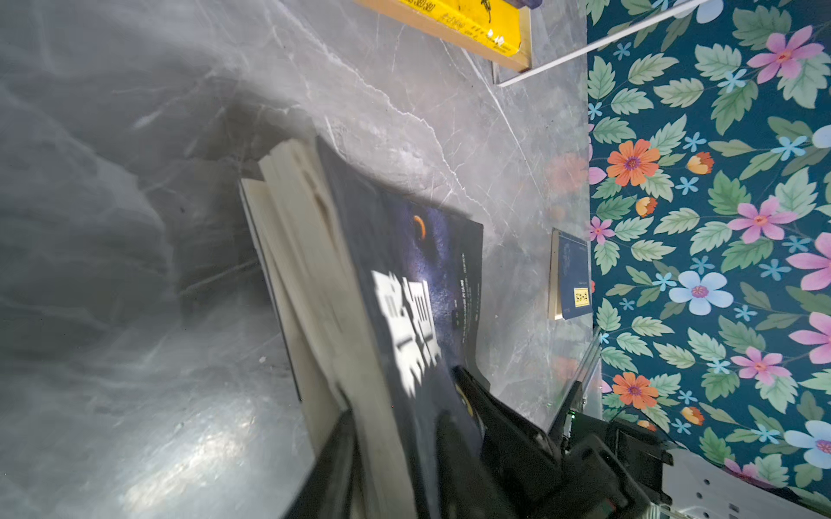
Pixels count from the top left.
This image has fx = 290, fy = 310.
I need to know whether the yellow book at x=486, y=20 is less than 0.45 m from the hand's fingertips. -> yes
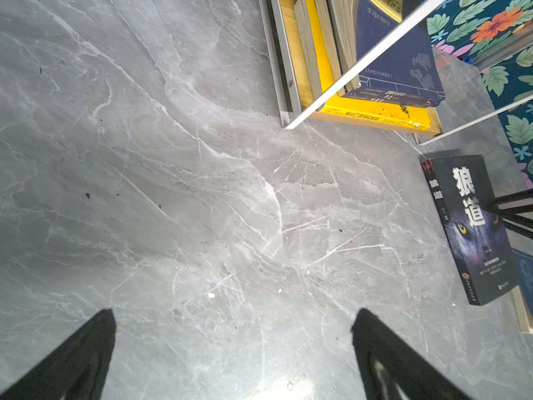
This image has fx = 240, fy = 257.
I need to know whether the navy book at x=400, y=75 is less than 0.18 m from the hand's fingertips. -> no
